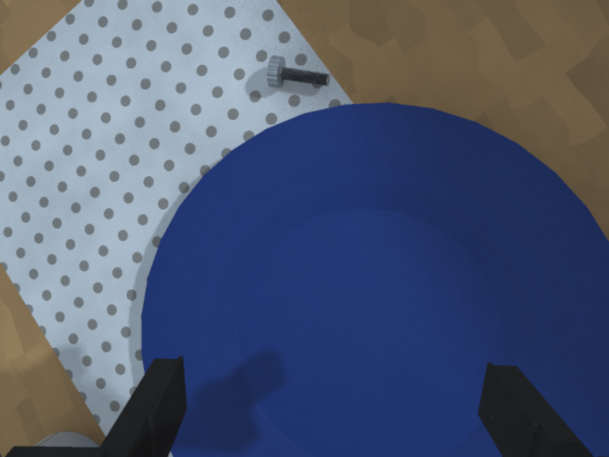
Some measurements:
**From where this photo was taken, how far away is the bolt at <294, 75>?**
0.178 meters

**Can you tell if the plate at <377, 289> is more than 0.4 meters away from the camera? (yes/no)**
No

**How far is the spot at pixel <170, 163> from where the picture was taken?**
0.198 meters

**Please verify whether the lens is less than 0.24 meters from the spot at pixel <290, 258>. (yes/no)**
Yes

